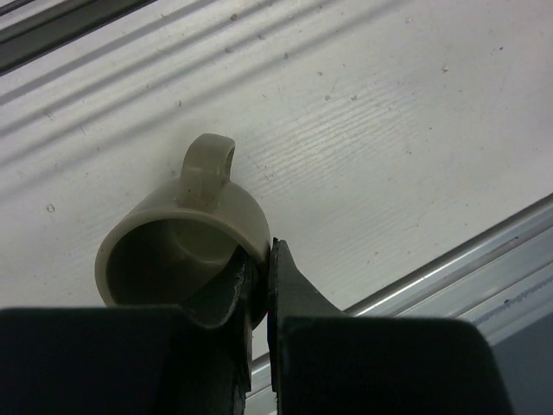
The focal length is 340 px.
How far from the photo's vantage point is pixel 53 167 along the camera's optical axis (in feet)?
0.554

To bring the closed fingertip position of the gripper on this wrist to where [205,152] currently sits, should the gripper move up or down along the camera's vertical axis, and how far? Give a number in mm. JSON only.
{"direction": "up", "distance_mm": 44}

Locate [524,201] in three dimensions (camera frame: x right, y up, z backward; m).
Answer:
(0.170, 0.007, -0.234)

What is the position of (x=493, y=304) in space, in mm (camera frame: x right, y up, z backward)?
(160, -71, -252)

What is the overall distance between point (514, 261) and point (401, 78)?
6.38 inches

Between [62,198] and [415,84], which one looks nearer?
[62,198]

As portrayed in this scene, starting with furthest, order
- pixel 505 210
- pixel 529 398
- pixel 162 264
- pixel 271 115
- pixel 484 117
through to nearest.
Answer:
1. pixel 529 398
2. pixel 505 210
3. pixel 484 117
4. pixel 271 115
5. pixel 162 264

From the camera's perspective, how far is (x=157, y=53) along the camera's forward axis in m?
0.164

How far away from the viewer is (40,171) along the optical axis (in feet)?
0.552

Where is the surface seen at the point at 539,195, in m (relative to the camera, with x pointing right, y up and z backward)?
(0.182, 0.010, -0.236)

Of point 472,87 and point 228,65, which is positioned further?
point 472,87

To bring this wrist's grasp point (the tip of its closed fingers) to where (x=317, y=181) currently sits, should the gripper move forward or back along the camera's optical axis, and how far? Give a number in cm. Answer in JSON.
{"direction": "forward", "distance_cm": 5.1}

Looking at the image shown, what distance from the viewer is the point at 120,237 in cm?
11.7

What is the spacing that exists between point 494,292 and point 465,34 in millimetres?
181

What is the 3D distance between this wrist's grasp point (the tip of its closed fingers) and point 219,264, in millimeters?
36

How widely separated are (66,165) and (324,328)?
182 millimetres

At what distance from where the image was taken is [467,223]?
9.03 inches

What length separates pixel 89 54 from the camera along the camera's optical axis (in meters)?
0.158

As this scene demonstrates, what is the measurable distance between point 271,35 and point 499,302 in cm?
24.7

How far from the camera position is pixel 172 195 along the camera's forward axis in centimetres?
12.5

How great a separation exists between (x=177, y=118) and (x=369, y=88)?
107 mm

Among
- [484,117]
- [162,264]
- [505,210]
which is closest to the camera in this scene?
[162,264]

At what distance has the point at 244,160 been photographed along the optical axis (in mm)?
188

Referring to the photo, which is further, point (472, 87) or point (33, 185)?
point (472, 87)

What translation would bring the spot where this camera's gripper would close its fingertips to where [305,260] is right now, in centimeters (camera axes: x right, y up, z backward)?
(2.3, -0.7, -6.4)

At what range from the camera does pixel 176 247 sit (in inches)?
6.73
